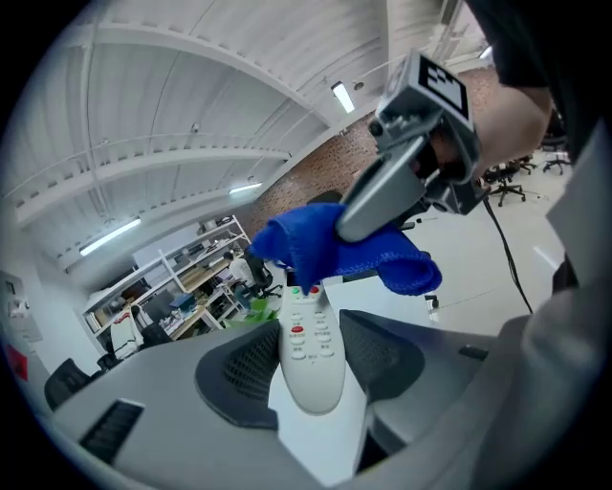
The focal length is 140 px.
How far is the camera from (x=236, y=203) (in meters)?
4.276

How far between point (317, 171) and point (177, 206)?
146.48 inches

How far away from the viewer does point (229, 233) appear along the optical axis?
3.796m

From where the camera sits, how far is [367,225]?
107 millimetres

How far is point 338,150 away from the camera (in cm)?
351.1

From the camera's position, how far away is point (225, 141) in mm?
2021

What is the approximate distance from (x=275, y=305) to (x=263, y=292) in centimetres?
43.6

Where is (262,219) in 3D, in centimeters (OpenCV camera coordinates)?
(-176.7, -87.4, 541.9)

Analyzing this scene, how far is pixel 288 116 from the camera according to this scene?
2.299m

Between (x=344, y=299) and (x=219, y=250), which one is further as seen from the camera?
(x=219, y=250)

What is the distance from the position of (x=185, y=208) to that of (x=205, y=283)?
1.866 m

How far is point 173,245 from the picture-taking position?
3378 mm

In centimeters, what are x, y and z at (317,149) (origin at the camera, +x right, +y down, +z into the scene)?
(28.0, -263.6, 370.7)

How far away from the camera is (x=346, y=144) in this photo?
11.069 ft

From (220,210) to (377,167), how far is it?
4.613 metres

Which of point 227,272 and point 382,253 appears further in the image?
point 227,272

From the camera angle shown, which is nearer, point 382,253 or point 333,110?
point 382,253
